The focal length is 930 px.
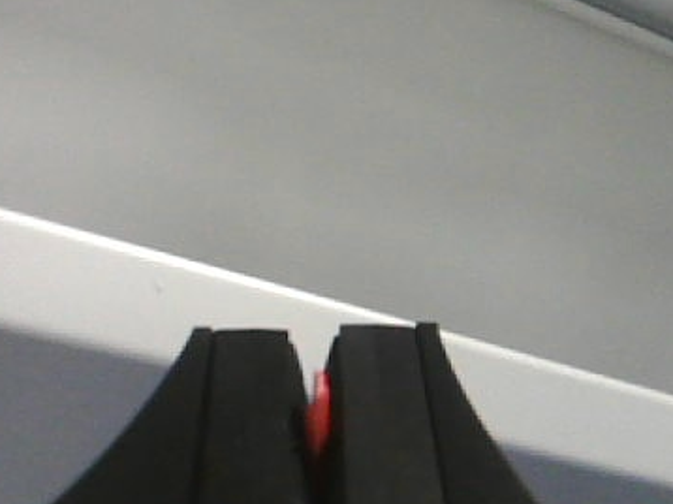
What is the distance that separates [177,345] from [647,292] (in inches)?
21.98

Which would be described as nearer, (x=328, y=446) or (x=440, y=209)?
(x=328, y=446)

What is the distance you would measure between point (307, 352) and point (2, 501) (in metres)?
0.34

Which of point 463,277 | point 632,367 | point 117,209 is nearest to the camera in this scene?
point 117,209

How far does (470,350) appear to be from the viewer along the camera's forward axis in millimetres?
201

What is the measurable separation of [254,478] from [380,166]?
1.731 ft

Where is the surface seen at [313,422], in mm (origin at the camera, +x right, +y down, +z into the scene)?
(-2, 17, 94)

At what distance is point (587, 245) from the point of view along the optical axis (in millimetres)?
663

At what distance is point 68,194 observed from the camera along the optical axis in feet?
1.73

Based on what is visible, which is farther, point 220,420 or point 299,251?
point 299,251

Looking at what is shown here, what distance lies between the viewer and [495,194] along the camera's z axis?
25.04 inches

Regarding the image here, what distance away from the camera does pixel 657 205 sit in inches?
27.02

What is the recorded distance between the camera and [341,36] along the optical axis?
23.29 inches

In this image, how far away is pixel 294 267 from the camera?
1.908 ft

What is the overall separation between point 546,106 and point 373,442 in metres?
0.59

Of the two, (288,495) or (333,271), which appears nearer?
(288,495)

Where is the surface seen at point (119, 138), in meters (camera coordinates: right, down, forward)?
(-0.128, -0.067, 0.540)

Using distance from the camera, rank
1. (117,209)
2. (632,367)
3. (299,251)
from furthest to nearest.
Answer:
(632,367) → (299,251) → (117,209)

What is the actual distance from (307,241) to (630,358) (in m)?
0.26

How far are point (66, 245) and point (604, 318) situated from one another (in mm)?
556

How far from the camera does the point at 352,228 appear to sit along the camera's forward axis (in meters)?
0.60

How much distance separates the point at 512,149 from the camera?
64.0cm

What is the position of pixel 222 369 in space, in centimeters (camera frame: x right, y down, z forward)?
(-1.2, 1.2, 9.8)
